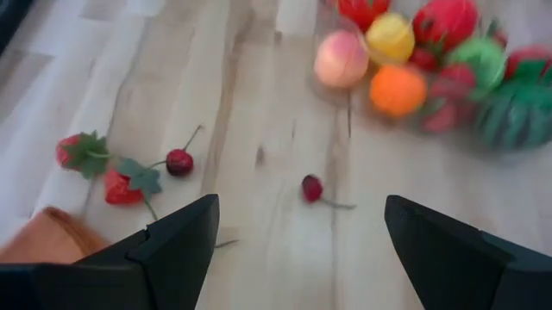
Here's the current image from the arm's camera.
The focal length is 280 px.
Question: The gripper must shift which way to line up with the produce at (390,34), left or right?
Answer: right

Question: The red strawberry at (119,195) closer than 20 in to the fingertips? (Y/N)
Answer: Y

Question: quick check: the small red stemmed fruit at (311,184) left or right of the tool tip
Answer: right

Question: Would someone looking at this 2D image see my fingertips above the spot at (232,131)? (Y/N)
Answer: N

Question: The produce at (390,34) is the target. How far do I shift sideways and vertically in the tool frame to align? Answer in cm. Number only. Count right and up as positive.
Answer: 9.4, 7.5

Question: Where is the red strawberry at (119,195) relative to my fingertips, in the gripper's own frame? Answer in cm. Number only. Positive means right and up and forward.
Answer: -13.4, -4.6, 9.6

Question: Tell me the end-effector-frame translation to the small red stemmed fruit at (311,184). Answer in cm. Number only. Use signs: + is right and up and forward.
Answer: 1.7, -4.7, 11.8

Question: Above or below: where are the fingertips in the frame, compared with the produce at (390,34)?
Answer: below

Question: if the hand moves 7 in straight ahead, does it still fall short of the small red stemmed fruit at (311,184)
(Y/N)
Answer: N

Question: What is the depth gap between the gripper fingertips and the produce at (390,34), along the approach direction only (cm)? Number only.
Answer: 18.8

